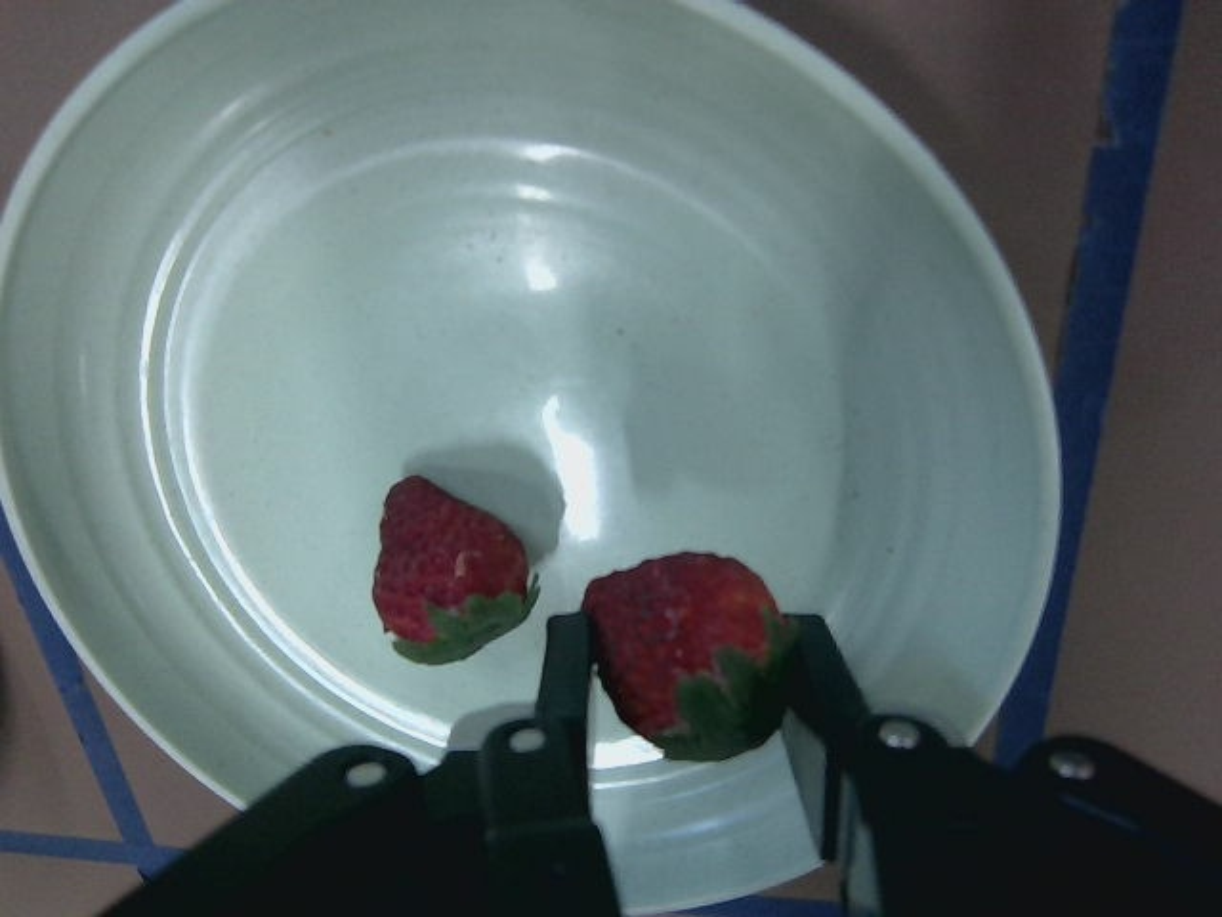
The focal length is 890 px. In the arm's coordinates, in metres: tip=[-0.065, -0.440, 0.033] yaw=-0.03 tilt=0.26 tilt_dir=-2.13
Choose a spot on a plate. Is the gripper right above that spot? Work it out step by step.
Plate: pixel (604, 266)
Going straight down, the gripper lands at: (690, 671)
Error right in the picture ~ -0.018 m
Error up in the picture ~ 0.065 m
Picture right, in the arm's axes = (cos(yaw), sin(yaw)) = (cos(-0.03), sin(-0.03)) = (1.000, -0.030)
Picture up, in the arm's axes = (-sin(yaw), cos(yaw)) = (0.030, 1.000)
Move = error right * picture right + error up * picture up = -0.018 * (1.000, -0.030) + 0.065 * (0.030, 1.000) = (-0.016, 0.066) m
Goal = tip + move = (-0.065, -0.440) + (-0.016, 0.066) = (-0.081, -0.374) m
Length of the move = sqrt((-0.016)**2 + 0.066**2) = 0.068 m
Lined up (within 0.02 m)? 0.068 >= 0.02, so no
